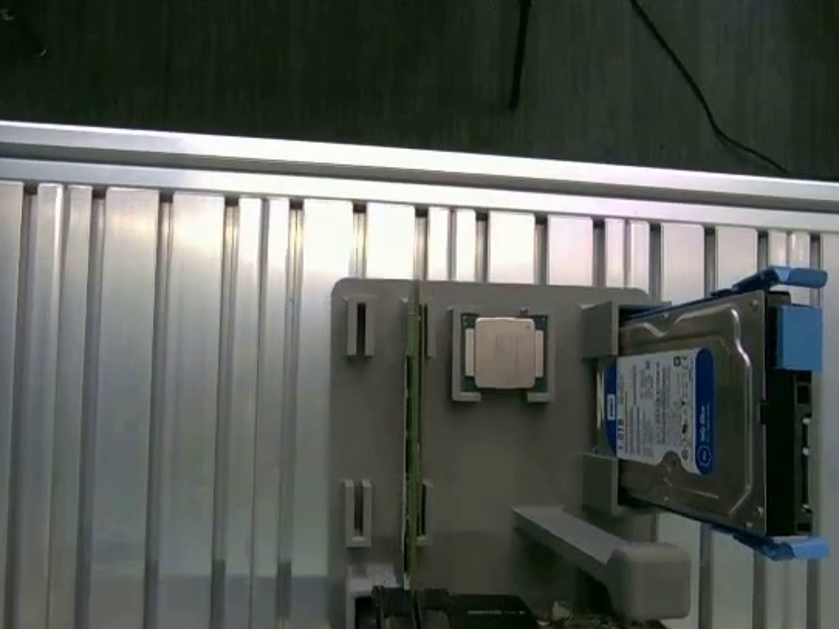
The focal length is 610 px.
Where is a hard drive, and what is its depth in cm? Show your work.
Pixel: (705, 391)
Edge pixels: (702, 519), (711, 297)
Span in the image = √((711 − 702)² + (519 − 297)²) = 222 px
Actual span ≈ 10.3 cm
Depth = focal length × actual span ÷ span in the image = 610 × 10.3 ÷ 222 = 28.3 cm
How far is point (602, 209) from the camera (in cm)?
40.5
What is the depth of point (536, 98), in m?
1.307
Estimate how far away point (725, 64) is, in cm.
137.5
